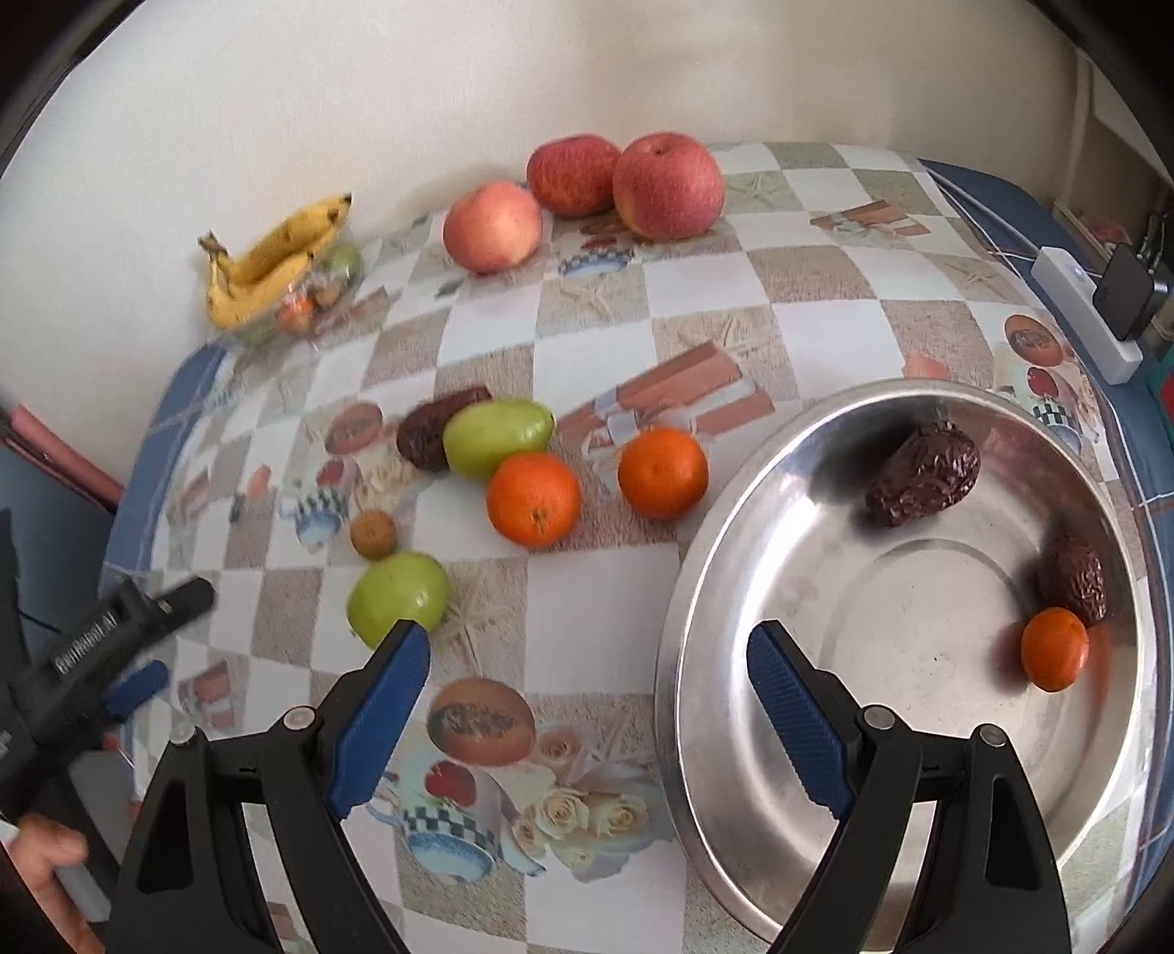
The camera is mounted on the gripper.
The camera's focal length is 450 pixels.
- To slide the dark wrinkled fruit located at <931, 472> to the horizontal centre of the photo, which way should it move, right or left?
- left
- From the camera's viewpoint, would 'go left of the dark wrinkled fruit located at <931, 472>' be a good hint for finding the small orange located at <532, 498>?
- yes
